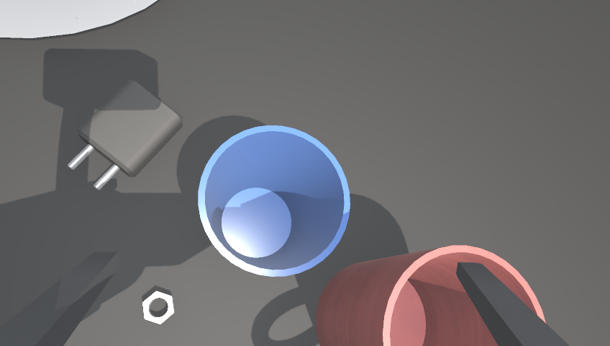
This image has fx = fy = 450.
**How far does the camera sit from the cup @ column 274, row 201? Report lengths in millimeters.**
around 289 millimeters

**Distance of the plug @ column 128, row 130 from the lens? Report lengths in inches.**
around 10 inches

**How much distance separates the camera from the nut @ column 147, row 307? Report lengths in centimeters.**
around 25 centimeters

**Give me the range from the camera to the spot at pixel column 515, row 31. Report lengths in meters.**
around 0.37 meters

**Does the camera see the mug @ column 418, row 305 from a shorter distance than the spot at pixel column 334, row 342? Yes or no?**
no

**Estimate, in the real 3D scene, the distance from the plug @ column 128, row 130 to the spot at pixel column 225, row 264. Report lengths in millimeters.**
around 98 millimeters

